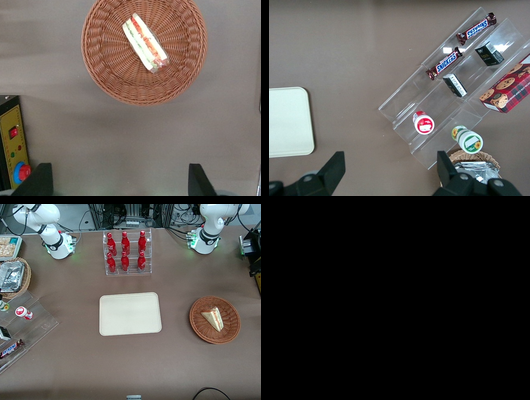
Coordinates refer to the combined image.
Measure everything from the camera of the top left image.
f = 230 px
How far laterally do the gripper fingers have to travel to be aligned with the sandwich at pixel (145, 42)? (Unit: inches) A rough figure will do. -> Right 1 inch.
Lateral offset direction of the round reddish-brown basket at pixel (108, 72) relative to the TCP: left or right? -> Left.
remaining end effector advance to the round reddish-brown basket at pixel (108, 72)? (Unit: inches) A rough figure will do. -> 17 inches.
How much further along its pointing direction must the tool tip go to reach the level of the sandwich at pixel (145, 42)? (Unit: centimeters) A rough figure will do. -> 35 centimeters.
